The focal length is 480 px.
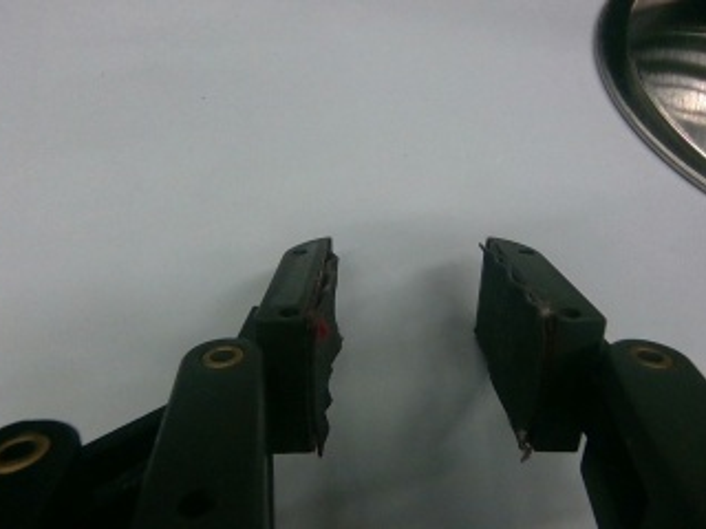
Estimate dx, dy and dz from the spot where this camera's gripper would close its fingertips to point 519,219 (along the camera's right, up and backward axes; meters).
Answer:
(0.031, 0.014, -0.012)

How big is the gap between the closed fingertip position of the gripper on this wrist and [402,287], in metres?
0.006

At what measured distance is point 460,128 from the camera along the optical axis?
14.1 cm

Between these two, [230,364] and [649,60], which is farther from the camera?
[649,60]

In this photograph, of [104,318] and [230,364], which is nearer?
[230,364]

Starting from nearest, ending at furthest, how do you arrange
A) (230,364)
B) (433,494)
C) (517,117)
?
(230,364)
(433,494)
(517,117)

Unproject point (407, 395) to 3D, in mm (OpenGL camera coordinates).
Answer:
(12, -28, -103)

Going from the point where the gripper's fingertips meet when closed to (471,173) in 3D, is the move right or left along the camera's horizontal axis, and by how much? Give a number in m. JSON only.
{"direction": "right", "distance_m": 0.020}

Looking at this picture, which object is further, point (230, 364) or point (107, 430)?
point (107, 430)

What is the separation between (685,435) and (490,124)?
0.357ft

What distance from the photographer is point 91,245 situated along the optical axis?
0.126 m

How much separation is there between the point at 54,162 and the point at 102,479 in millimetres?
115

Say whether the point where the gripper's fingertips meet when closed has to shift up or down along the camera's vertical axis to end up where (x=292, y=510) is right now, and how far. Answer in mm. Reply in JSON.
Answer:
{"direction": "down", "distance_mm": 46}

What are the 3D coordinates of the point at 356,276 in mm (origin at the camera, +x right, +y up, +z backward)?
(1, -3, -118)

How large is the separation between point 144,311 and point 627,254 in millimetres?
119

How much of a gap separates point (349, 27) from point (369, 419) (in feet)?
0.441

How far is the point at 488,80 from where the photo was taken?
15.1 cm

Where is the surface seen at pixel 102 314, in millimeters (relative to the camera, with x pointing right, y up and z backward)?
(-60, -12, -116)

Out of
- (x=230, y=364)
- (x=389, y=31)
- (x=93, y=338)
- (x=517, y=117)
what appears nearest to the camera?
(x=230, y=364)

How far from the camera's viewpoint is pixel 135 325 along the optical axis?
114 millimetres

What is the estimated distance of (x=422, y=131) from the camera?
0.463ft

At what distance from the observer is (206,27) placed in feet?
0.563

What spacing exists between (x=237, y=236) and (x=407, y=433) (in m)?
0.065

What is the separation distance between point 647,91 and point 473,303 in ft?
0.291

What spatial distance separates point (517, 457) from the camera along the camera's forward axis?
3.74 inches

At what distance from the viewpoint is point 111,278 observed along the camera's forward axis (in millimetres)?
121

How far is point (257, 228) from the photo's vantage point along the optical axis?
126 mm
